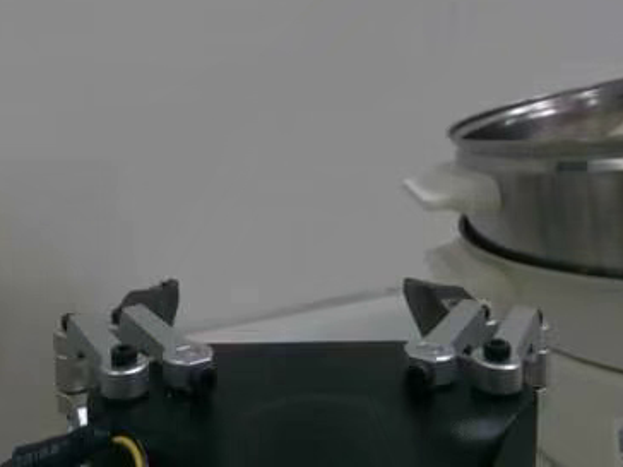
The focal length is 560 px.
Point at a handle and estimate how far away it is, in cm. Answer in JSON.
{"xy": [454, 189], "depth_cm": 35.3}
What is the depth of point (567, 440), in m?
0.336
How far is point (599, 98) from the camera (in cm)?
48.7
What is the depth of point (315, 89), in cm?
68.4
